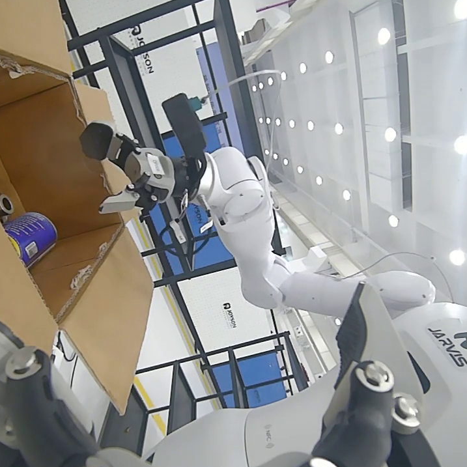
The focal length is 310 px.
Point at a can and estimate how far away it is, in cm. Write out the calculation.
Location: (33, 235)
Edge pixels: (21, 215), (44, 254)
Apparent span = √((44 - 21)² + (254 - 215)²) = 45 px
Physical span ≈ 6.2 cm
Distance = focal length × physical span / apparent span = 310 × 6.2 / 45 = 42.7 cm
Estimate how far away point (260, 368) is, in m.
2.988
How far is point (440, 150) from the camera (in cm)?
447.7
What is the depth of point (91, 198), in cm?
51.5
